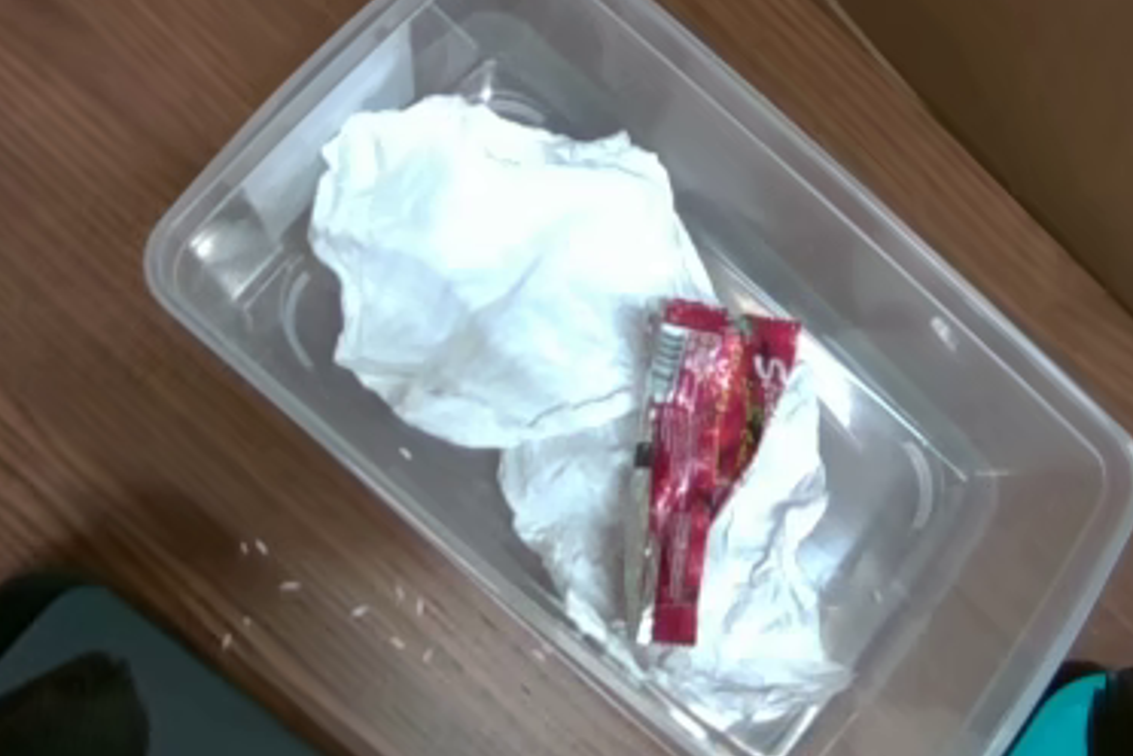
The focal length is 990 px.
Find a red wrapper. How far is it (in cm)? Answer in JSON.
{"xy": [723, 355], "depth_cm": 39.9}
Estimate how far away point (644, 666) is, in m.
0.37
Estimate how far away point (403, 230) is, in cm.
39.0
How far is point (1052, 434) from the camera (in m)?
0.38
